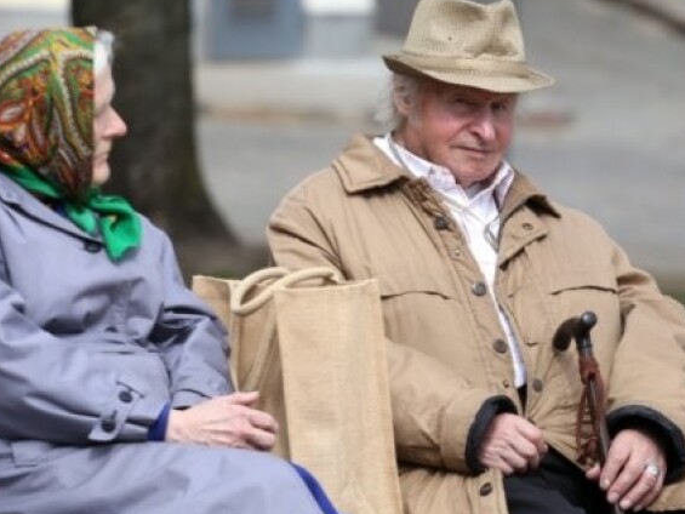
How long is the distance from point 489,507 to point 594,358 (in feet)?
2.46

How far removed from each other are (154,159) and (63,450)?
457 inches

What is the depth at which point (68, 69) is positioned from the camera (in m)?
8.73

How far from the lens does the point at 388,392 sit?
8.97m

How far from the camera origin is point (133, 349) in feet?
29.1

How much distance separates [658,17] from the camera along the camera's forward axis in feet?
146

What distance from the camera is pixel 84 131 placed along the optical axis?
28.8ft

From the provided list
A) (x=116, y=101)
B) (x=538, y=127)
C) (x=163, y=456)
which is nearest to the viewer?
(x=163, y=456)

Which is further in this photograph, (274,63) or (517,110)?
(274,63)

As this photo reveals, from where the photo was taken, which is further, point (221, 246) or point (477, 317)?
point (221, 246)

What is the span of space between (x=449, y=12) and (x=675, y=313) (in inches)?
35.1

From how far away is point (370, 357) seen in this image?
29.2ft

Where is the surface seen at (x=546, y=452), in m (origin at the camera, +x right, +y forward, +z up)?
(0.44, 9.37, -0.43)

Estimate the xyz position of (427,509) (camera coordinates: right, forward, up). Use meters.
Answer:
(0.18, 8.99, -0.53)

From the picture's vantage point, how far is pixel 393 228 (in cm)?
971

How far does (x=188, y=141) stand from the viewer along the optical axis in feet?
66.2

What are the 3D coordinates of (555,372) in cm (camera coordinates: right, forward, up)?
(48, 964, -26)

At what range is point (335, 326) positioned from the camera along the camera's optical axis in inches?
348

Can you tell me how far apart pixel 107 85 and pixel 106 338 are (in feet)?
1.82

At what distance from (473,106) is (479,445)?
115 centimetres

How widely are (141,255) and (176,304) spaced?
0.48 feet

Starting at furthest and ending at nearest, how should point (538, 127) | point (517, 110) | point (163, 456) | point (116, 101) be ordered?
point (538, 127) > point (116, 101) > point (517, 110) > point (163, 456)

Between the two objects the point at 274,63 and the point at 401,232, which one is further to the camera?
the point at 274,63
